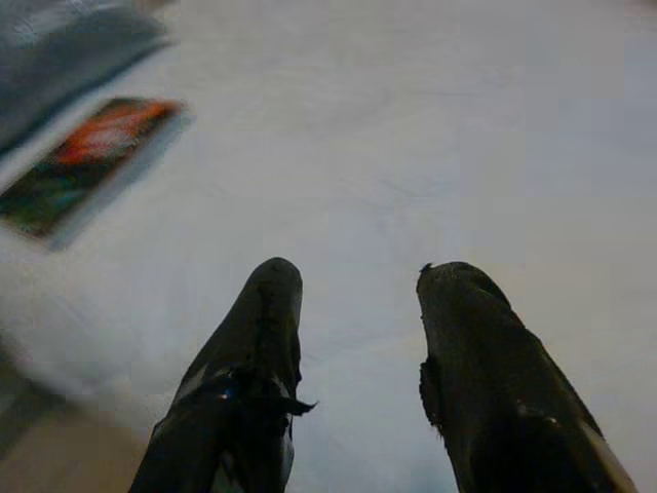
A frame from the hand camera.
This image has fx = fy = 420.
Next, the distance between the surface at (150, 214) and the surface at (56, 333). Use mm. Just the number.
132
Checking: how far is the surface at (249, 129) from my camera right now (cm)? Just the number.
44.6
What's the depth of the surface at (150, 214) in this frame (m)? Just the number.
0.398
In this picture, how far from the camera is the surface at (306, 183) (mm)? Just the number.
367
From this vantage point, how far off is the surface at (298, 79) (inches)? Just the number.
19.3
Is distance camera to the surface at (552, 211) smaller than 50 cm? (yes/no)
yes
